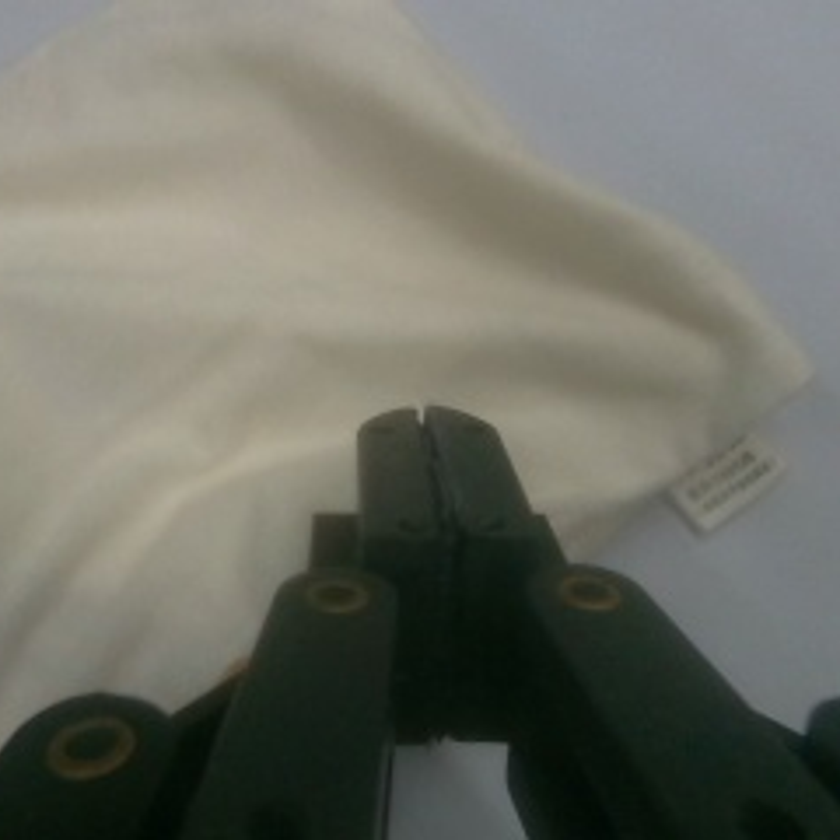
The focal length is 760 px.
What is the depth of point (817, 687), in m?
0.118
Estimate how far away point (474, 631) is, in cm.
7.8
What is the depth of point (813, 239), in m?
0.142
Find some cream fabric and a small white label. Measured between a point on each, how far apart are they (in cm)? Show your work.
Cream fabric: pixel (47, 435), depth ≈ 10.3 cm
Small white label: pixel (726, 481), depth ≈ 12.9 cm
Difference across the image ≈ 10.5 cm
Depth difference = 12.9 − 10.3 = 2.6 cm
Straight-line distance = √(difference across the image² + depth difference²) = √(10.5² + 2.6²) = 10.8 cm
